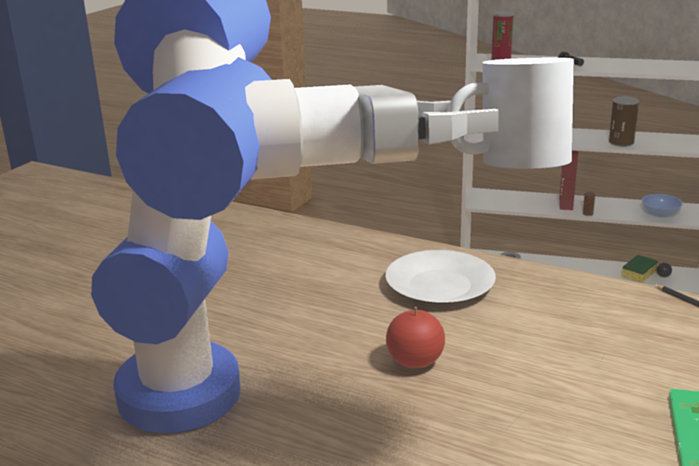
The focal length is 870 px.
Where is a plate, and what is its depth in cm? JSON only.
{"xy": [440, 276], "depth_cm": 117.4}
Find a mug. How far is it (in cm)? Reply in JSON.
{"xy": [523, 112], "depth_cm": 71.2}
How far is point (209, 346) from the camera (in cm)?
92.6
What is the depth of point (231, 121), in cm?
63.3
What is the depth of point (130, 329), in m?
0.86
